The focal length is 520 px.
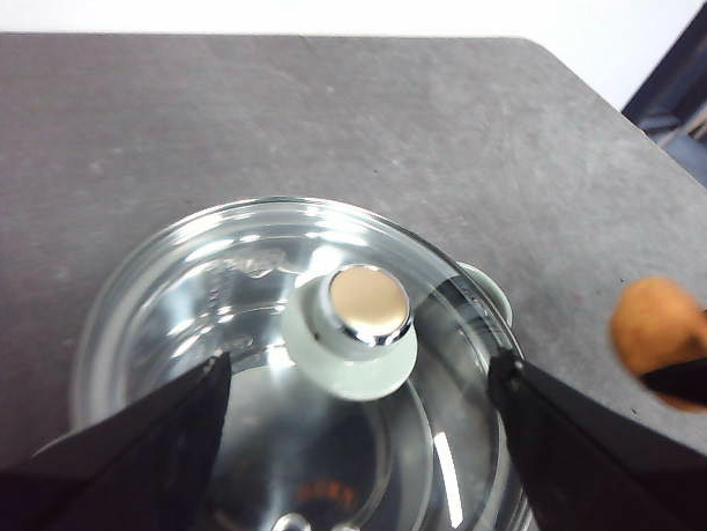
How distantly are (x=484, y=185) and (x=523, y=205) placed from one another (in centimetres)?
5.6

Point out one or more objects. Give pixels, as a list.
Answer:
- lid (297, 366)

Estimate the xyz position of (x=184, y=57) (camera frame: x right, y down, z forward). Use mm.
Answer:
(-204, -252, 639)

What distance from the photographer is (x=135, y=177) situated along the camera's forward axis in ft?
1.633

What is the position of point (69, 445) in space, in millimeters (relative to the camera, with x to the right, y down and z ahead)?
(-46, 29, 87)

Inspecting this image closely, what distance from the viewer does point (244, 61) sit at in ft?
2.204

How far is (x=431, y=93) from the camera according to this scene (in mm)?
769

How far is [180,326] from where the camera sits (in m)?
0.317

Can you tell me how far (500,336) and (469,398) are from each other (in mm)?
46

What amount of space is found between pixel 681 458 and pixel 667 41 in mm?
1540

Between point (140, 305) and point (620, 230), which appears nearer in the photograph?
point (140, 305)

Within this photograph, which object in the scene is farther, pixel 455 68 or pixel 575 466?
pixel 455 68

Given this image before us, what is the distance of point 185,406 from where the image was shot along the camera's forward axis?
10.4 cm

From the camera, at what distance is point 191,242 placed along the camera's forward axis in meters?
0.308

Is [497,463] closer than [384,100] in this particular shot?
Yes

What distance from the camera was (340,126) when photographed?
0.648 meters

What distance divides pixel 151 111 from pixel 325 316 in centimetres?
42.5

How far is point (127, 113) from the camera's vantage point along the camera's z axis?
0.549 m
